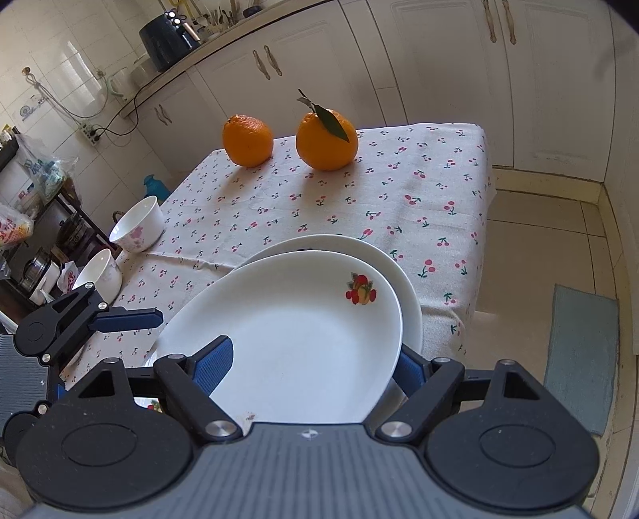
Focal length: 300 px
1. Who's farther from the camera here, the cherry-print clothed desk at <359, 199> or the tiled floor at <538, 248>?
the tiled floor
2. At what distance from the camera does point <548, 308> appear?
61.7 cm
3. How far from the camera would you say point <218, 44> is?
87.0 cm
